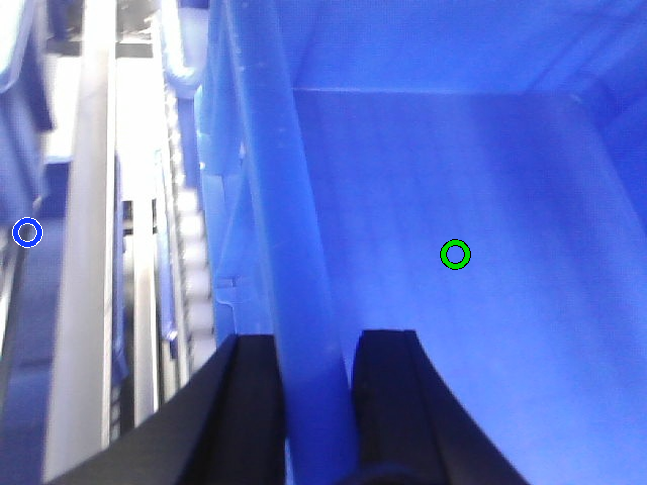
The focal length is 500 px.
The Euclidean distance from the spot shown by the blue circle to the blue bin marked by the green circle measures 15 inches.
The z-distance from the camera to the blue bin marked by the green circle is 13 inches.
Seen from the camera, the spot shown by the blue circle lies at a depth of 18 inches.
